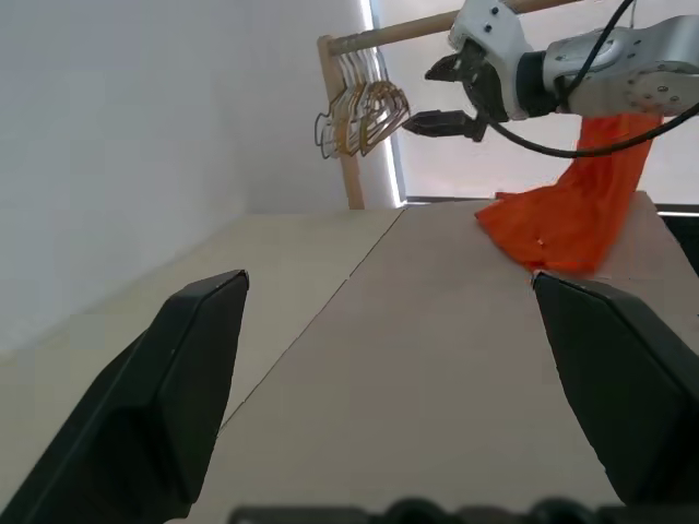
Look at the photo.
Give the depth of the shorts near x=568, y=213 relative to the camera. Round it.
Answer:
About 58 cm
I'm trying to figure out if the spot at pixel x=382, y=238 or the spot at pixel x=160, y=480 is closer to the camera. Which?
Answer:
The spot at pixel x=160, y=480
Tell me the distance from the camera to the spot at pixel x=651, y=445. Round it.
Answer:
About 7 cm
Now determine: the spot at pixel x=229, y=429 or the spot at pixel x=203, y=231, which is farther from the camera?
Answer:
The spot at pixel x=203, y=231
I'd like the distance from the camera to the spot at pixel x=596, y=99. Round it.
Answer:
About 37 cm
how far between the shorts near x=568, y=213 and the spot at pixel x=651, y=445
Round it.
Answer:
About 58 cm
